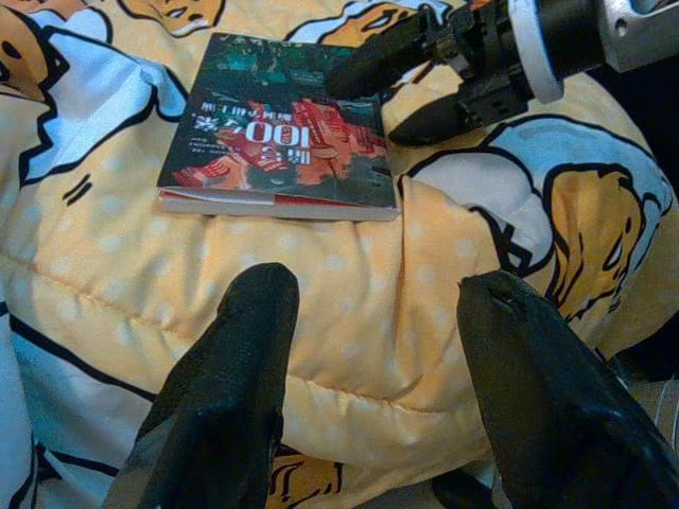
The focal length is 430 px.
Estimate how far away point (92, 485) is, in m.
0.225
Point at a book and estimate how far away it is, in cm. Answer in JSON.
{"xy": [265, 145], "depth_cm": 27.2}
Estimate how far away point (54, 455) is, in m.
0.219
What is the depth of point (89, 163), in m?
0.241
